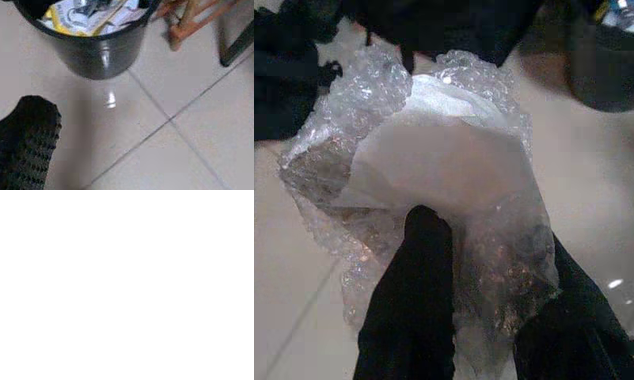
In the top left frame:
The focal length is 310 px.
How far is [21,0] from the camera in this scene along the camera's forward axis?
1.573ft

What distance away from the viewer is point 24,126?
3.04 inches

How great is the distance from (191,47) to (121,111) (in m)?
0.22

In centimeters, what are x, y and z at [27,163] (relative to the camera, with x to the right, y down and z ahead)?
(-2.4, 1.7, 7.6)

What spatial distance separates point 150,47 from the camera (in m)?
0.71

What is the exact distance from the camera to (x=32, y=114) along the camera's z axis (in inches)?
3.30

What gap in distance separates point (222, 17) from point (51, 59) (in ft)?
1.38

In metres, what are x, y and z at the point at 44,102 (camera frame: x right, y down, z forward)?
(-0.025, 0.002, 0.096)

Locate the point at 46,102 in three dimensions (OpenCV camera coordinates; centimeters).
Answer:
(-2.5, 0.2, 9.7)

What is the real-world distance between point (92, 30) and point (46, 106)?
495 millimetres

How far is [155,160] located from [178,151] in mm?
52

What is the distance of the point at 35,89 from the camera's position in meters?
0.68

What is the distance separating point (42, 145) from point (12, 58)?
663 millimetres

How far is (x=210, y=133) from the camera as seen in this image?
662mm

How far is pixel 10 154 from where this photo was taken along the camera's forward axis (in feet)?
0.22

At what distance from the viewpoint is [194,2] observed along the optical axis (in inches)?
20.68

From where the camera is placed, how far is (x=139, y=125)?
66.6 centimetres

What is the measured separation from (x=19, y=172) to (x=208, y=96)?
0.65 m
